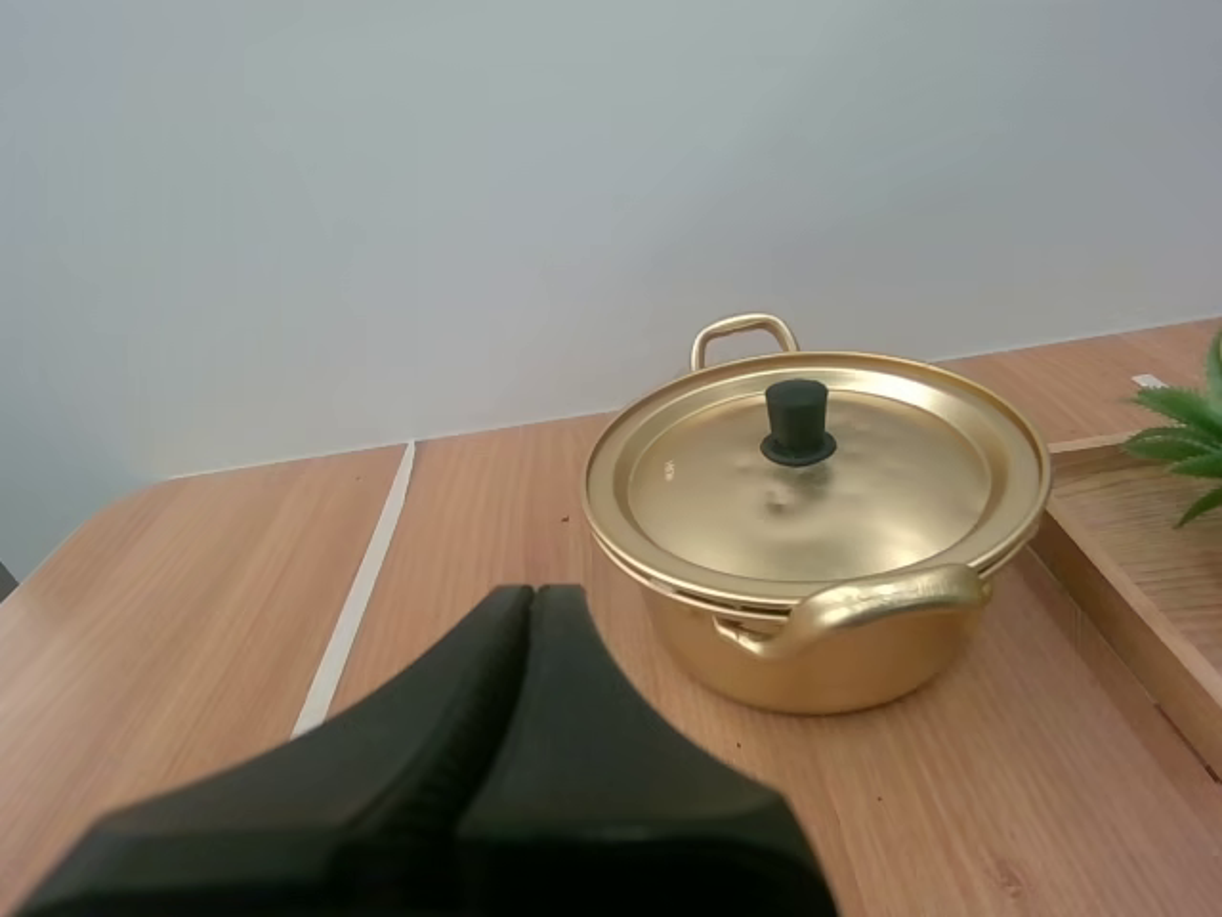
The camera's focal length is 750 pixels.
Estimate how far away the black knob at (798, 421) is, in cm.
28.1
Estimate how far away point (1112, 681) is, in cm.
26.6
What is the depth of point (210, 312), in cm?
46.4
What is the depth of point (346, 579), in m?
0.391
